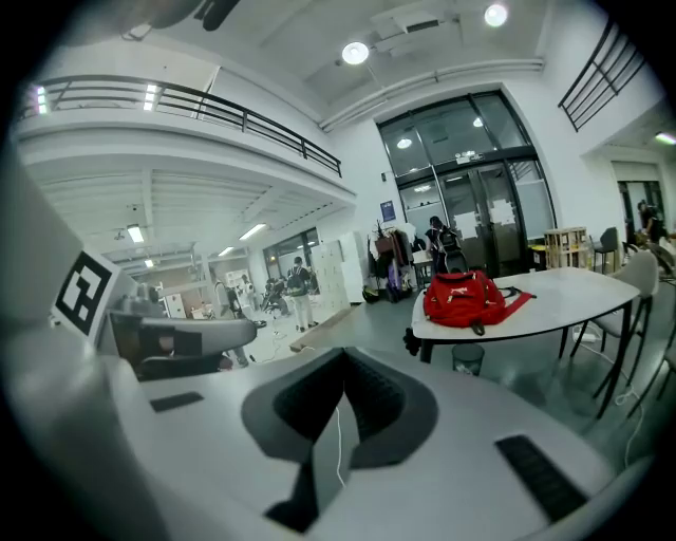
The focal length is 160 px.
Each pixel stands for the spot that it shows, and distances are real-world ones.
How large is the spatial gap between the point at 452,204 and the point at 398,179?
4.456 ft

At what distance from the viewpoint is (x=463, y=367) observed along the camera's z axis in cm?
83.1

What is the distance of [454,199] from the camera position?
290.8 cm

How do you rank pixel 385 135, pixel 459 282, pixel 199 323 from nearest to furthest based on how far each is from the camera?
pixel 199 323 → pixel 459 282 → pixel 385 135

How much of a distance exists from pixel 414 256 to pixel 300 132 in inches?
138.39

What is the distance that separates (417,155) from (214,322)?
4.497m

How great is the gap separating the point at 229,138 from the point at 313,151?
2.042 m

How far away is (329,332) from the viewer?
2552 millimetres

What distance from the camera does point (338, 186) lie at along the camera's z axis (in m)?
3.194

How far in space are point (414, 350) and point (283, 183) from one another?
8.527 ft

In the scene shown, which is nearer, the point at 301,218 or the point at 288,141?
the point at 288,141

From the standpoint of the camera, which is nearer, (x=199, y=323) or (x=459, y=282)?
(x=199, y=323)

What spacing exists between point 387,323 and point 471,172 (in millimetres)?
3614

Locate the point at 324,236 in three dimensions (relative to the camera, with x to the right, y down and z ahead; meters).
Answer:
(-0.525, -0.958, 4.377)

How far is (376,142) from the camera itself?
329.4 cm

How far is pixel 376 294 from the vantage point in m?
3.411

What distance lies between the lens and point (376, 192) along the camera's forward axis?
11.478ft

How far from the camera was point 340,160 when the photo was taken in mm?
3781

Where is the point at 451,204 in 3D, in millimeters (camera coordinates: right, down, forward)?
(2354, -1445, 2967)

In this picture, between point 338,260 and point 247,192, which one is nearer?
point 247,192

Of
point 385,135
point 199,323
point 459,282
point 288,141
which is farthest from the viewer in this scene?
point 385,135

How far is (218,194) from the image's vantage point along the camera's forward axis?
229.2 cm

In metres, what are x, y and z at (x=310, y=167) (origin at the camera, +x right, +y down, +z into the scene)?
(-0.571, -1.749, 2.412)
